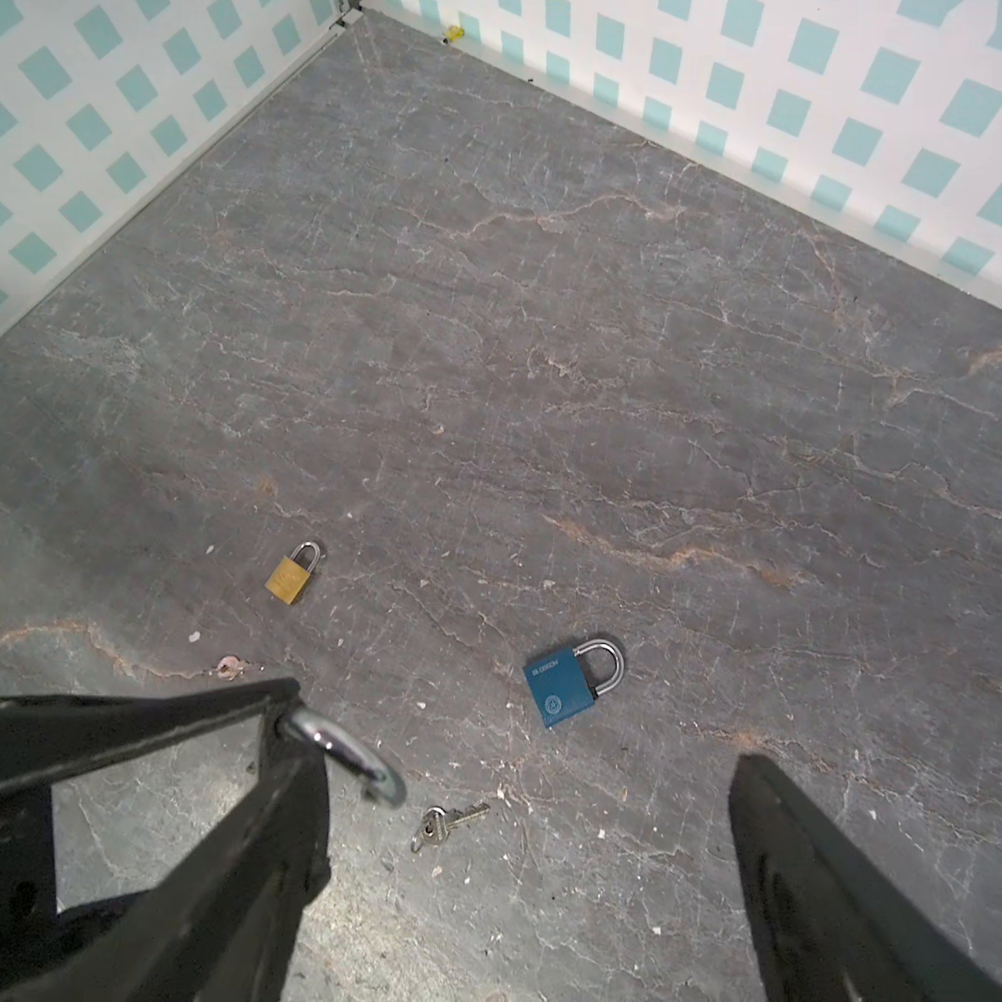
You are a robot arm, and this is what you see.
The distance of the blue padlock at (563, 690) from the small brass padlock at (290, 579) is about 20.5 centimetres.
At its longest, the blue padlock at (563, 690) measures roughly 6.5 centimetres.
